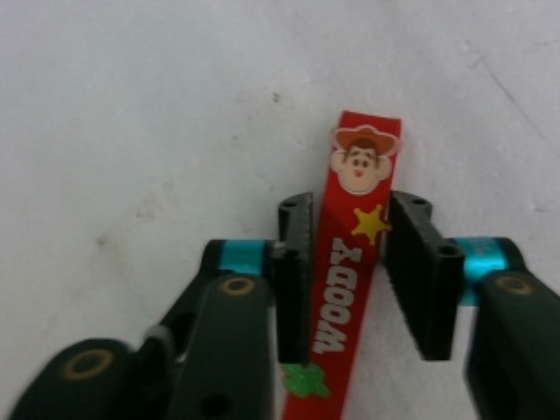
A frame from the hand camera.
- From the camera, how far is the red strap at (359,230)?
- ~84 millimetres
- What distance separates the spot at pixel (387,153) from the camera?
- ~89 millimetres
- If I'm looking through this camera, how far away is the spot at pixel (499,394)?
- ~58 millimetres
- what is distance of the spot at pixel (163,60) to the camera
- ~122 millimetres
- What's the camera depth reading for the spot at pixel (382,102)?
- ~109 millimetres
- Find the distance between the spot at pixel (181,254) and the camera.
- ~117 millimetres
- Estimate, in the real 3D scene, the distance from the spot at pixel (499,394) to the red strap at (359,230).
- ~40 millimetres
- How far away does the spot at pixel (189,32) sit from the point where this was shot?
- ~121 millimetres
